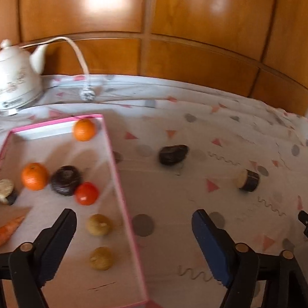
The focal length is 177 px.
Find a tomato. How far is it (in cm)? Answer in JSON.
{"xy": [86, 193], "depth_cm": 20.6}
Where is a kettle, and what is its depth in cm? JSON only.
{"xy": [12, 83], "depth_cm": 32.2}
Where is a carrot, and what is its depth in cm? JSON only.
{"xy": [4, 231], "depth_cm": 16.3}
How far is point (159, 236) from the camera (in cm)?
20.0
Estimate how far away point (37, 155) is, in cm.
27.4
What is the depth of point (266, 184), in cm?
27.2
